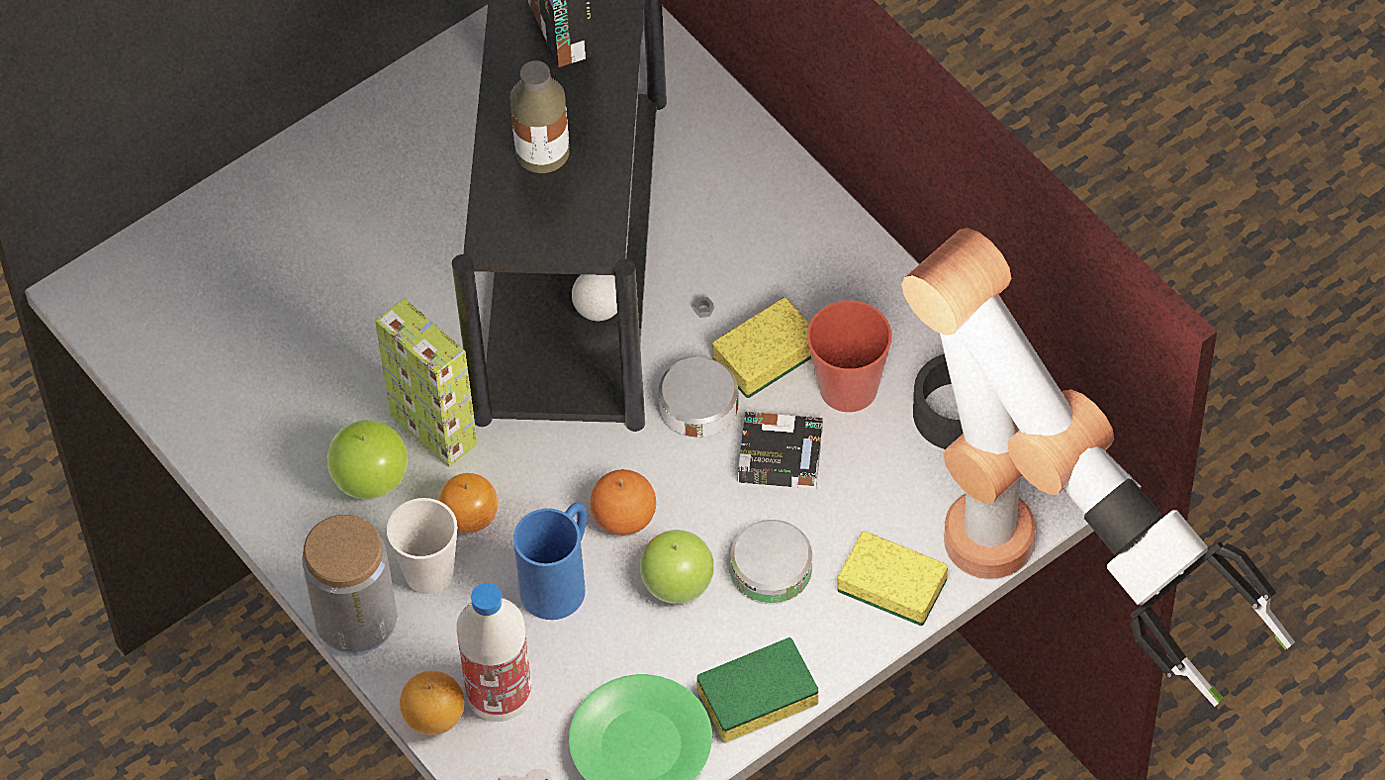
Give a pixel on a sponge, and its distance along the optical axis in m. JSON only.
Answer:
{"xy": [892, 578], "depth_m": 4.094}

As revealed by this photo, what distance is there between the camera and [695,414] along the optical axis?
4204 millimetres

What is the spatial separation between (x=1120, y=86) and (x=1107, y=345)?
1.363 m

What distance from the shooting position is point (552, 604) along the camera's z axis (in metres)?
4.086

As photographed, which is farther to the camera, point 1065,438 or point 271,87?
point 271,87

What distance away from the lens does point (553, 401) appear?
13.915ft

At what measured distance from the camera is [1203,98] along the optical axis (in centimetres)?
547.4

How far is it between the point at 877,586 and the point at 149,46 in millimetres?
958

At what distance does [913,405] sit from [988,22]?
4.748 ft

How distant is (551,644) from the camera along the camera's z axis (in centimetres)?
409.8

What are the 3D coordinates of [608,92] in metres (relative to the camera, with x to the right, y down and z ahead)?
(-0.087, -0.308, 4.113)

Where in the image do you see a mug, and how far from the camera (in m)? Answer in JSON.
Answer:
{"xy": [551, 561], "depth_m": 4.142}

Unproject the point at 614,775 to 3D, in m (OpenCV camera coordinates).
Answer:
(-0.078, 0.389, 4.008)

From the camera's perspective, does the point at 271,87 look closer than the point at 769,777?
Yes

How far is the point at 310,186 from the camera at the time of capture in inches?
174.00

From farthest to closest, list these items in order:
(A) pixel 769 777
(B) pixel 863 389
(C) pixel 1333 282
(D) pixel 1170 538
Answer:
(C) pixel 1333 282
(A) pixel 769 777
(B) pixel 863 389
(D) pixel 1170 538

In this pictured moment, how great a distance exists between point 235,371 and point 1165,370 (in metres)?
1.001

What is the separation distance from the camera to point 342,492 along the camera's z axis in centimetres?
420.3

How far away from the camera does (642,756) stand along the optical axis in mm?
4021
